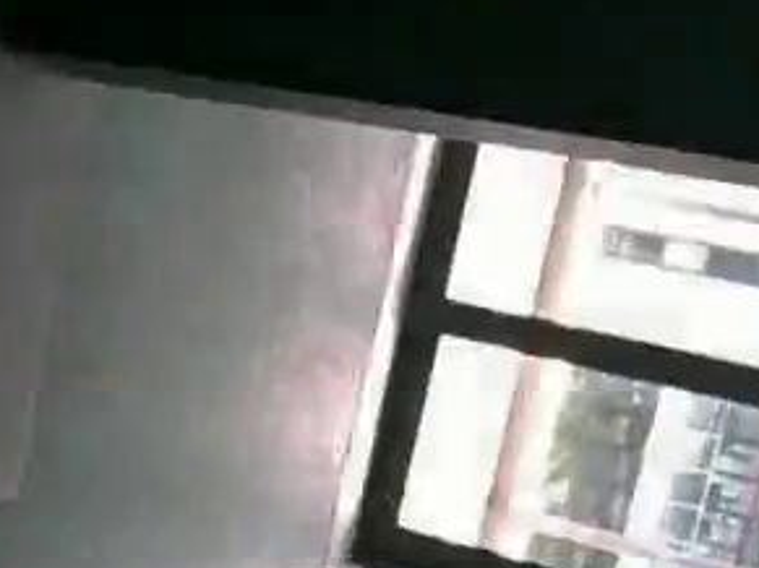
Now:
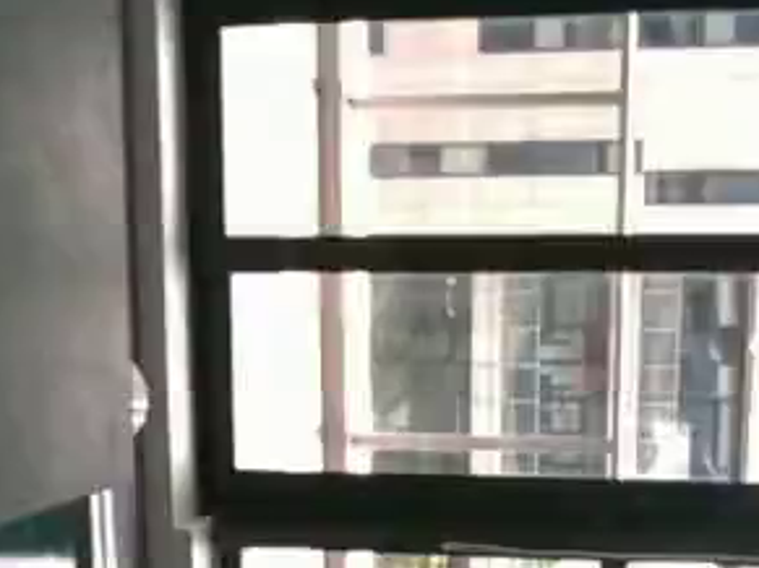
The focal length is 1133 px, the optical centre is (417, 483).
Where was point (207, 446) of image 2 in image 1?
[375, 494]
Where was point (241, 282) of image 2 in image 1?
[448, 344]
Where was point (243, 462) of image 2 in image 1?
[406, 520]
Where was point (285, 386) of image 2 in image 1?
[463, 452]
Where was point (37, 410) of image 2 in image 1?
[247, 494]
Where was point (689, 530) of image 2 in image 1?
out of view
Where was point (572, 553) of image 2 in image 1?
out of view
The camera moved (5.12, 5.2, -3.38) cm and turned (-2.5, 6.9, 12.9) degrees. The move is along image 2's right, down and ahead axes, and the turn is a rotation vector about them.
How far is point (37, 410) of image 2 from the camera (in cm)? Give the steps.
Same point in image 1: (247, 494)
Lens distortion: small
Without the rotation = (247, 494) rotated by (2.5, -6.9, -12.9) degrees = (107, 499)
Parallax in y = 499 − 410 = 89 px
Pixels from centre = 499 − 483 = 16 px
Depth = (focal length × move down − pixels from centre × move ahead) ÷ parallax = (1133 × 5.2 − 16 × (-3.38)) ÷ 89 = (5891.6 − (-54.08)) ÷ 89 = 5945.68 ÷ 89 = 66.8 cm
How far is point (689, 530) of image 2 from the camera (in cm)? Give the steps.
Same point in image 1: out of view, so can't triangulate
Depth ≈ 249.6 cm
